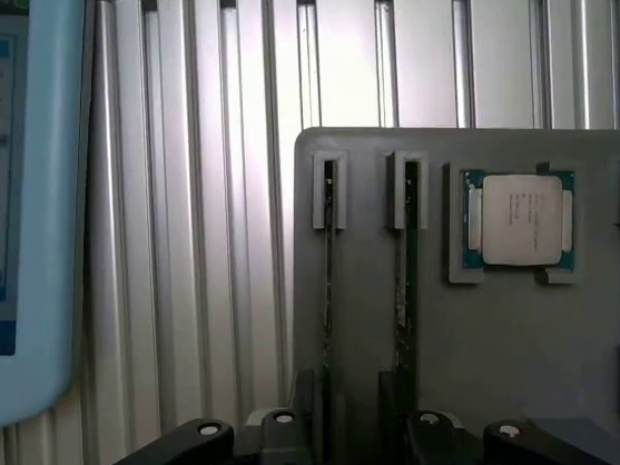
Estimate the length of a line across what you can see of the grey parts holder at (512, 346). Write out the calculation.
Real size ≈ 14.9 cm
Opposite edges: (481, 130), (481, 428)
Apparent size = 428 - 130 = 298 px
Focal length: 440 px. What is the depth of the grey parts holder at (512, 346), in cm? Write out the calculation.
Depth = focal length * real size / apparent size = 440 * 14.9 / 298 = 22.0 cm
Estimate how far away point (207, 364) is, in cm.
22.7
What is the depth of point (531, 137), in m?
0.217
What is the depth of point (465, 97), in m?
0.225
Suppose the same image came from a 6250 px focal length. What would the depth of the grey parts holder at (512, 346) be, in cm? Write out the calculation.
Depth = focal length * real size / apparent size = 6250 * 14.9 / 298 = 312.5 cm
